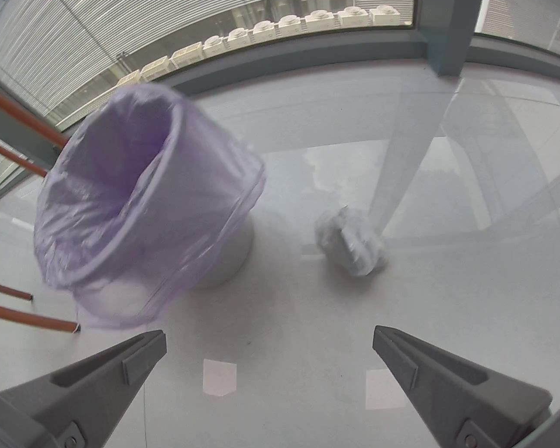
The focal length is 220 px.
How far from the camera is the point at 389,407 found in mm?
227

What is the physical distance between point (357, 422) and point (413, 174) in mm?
381

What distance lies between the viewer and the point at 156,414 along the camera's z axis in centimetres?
28.1

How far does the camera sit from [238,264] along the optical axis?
345mm

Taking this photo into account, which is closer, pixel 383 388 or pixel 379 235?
pixel 383 388

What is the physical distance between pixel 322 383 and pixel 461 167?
408 millimetres

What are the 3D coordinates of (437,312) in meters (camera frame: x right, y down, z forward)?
(0.219, 0.122, 0.262)

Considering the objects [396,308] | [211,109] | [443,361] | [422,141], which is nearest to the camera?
[443,361]

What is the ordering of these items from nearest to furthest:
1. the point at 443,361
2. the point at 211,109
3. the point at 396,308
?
the point at 443,361, the point at 396,308, the point at 211,109

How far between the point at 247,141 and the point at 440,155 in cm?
36.7

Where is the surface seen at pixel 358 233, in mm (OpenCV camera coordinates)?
(97, 12, 270)

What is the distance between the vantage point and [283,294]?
1.062 feet

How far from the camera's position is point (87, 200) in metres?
0.213

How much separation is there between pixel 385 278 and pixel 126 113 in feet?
1.269

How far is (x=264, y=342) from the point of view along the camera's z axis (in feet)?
0.997

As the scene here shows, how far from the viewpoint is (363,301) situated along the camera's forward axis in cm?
29.6

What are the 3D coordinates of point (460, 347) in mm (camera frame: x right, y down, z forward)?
(246, 166, 233)

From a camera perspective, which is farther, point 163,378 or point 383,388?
point 163,378

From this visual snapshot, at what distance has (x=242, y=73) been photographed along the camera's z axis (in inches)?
19.63

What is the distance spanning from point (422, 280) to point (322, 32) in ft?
1.911

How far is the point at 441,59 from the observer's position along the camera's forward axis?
35.4 centimetres

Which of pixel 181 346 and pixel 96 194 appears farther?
pixel 181 346

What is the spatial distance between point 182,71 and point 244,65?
20.8 centimetres
